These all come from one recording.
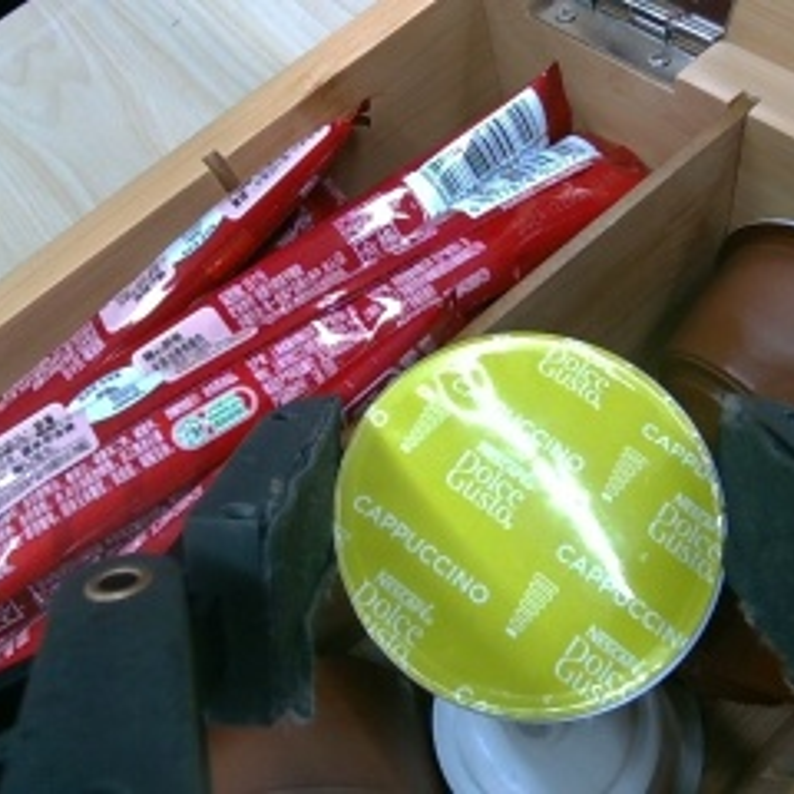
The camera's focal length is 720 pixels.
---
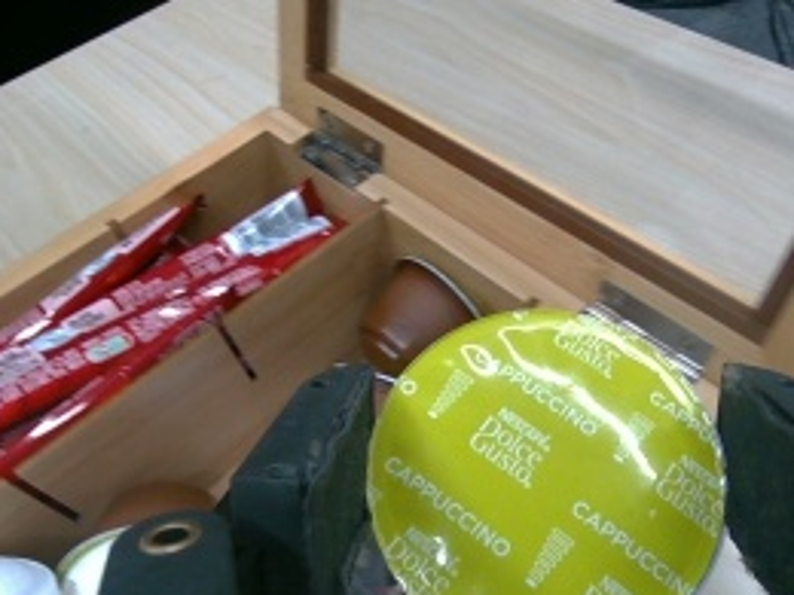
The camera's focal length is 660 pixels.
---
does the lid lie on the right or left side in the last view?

right

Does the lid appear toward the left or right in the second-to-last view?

right

